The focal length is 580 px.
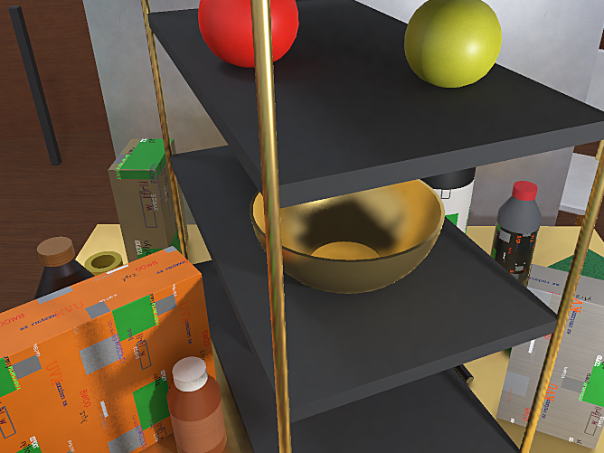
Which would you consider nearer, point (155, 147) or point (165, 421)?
point (165, 421)

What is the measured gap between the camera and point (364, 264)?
0.421m

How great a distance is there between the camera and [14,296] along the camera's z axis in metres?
2.240

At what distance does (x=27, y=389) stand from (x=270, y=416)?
23.2 centimetres

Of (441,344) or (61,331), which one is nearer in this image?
(441,344)

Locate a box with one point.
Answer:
[579, 359]

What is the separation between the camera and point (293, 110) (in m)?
0.384

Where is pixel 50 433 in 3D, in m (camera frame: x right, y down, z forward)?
(-0.213, 0.175, 0.503)

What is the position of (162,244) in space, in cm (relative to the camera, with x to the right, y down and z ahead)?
(-18.8, 2.4, 78.8)

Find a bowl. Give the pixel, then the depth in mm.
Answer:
(356, 236), 551 mm

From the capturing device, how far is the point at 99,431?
53.6cm

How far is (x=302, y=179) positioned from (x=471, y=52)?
6.42 inches

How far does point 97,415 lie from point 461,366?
0.381 meters

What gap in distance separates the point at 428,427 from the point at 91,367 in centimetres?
32.3

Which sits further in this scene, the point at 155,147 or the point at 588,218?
the point at 155,147

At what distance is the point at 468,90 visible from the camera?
411mm

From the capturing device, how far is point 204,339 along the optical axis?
0.568m

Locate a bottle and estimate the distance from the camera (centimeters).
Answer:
[196,411], 52.9 centimeters

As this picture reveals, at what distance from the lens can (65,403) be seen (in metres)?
0.499

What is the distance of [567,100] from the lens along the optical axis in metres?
0.392
